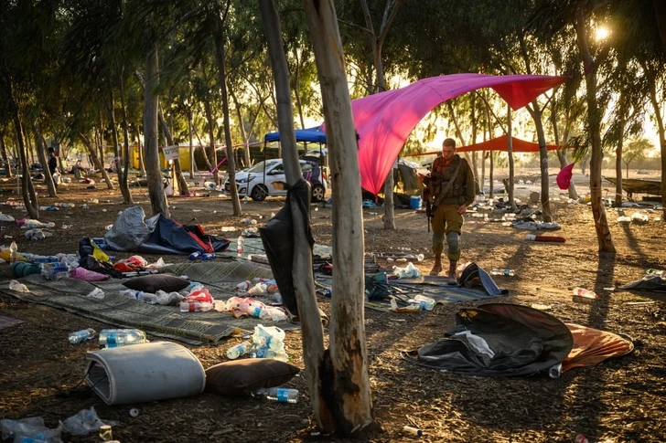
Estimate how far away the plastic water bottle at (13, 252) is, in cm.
1080.5
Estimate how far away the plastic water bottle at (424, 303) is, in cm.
809.0
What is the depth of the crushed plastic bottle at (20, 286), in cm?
852.3
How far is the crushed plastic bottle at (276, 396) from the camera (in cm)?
494.5
